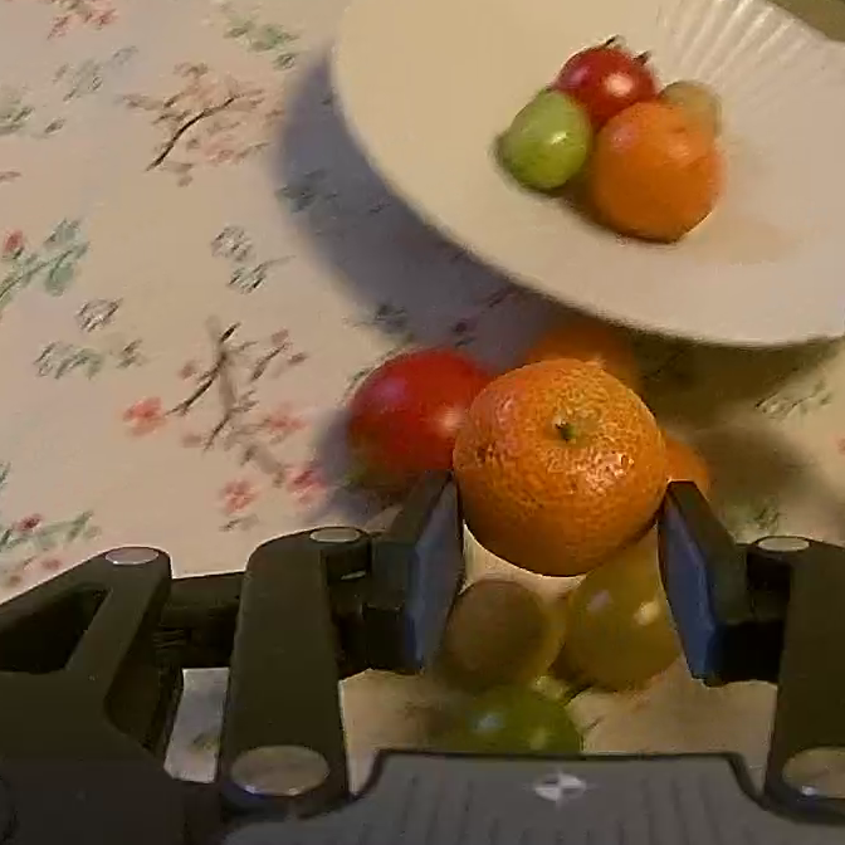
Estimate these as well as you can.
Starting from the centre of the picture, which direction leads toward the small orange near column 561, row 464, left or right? right
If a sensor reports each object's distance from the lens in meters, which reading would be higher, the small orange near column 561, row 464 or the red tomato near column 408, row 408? the red tomato
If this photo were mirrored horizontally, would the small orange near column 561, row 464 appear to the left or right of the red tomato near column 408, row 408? left
